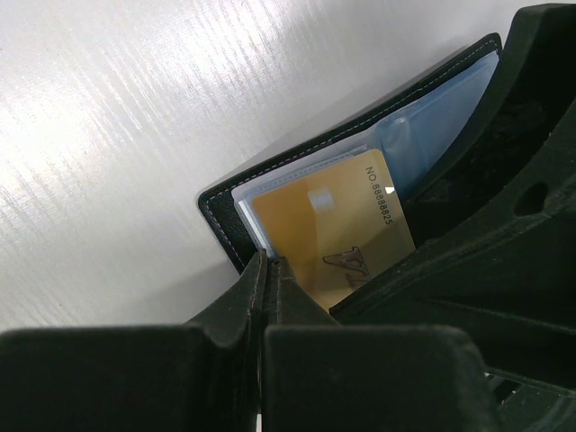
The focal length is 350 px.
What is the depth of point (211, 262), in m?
0.145
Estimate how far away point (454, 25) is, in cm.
16.7
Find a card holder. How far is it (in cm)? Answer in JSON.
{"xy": [217, 202], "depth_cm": 13.9}
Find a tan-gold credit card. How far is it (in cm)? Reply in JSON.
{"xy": [335, 220], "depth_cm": 13.7}
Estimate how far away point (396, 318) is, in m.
0.117
